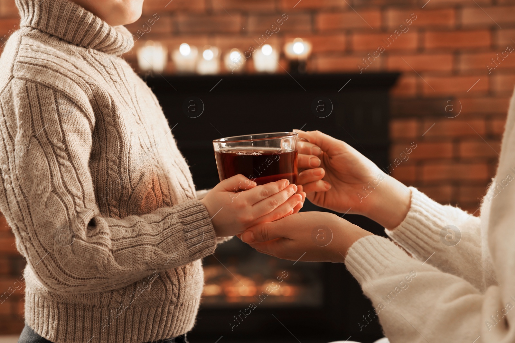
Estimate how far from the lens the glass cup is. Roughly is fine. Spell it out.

Six hundred sixty-nine millimetres.

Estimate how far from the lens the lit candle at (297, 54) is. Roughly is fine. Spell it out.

One thousand four hundred nine millimetres.

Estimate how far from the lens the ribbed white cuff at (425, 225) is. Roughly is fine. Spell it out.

Eight hundred two millimetres.

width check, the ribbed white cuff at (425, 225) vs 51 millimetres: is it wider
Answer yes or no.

Yes.

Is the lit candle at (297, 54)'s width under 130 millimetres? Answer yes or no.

Yes.

